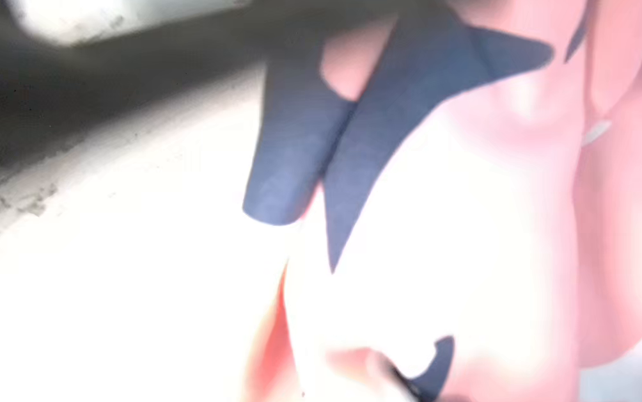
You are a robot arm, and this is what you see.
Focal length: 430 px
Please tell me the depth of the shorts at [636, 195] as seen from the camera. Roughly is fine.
96 millimeters
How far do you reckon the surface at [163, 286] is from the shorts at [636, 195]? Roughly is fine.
141 millimeters
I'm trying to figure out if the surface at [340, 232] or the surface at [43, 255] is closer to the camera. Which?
The surface at [340, 232]
